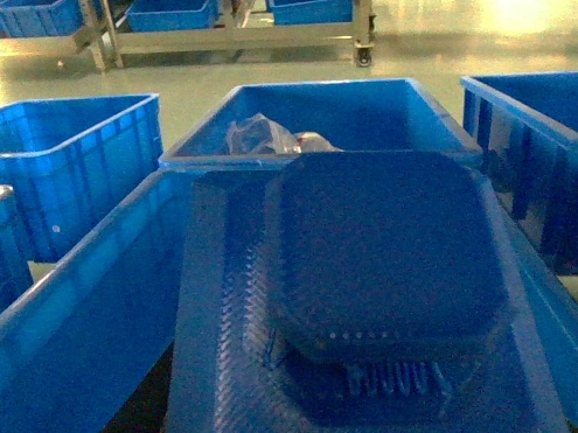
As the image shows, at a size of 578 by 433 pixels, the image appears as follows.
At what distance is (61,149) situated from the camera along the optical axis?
60.8 cm

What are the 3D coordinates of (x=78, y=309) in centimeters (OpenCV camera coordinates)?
(-14.7, 6.6, 32.7)

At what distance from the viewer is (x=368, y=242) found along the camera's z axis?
0.212ft

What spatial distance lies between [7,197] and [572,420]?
1.652ft

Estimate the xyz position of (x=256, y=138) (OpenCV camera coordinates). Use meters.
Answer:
(-0.050, -0.119, 0.718)

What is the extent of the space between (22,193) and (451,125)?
547 mm

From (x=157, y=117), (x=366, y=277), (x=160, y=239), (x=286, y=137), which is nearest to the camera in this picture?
(x=366, y=277)

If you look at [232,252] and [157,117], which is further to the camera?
[157,117]

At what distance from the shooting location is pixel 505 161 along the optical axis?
678 millimetres

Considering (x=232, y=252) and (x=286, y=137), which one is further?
(x=286, y=137)

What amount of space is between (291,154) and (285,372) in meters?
0.450

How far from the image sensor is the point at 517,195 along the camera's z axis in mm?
631

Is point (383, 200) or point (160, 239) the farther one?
point (160, 239)

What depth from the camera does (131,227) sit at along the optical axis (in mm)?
412

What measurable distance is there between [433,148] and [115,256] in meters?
0.441

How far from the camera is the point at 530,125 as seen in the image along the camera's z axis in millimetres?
566

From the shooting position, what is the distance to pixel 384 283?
0.062 metres

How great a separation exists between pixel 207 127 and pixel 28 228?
27.6 centimetres

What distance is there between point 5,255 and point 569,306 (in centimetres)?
49.1

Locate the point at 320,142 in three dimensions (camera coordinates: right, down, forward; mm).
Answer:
(51, -119, 765)

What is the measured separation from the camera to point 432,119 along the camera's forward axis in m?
0.654

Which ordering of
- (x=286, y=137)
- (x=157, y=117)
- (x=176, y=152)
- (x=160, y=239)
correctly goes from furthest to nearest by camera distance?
(x=157, y=117) > (x=286, y=137) > (x=176, y=152) > (x=160, y=239)

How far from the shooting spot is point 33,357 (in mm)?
278
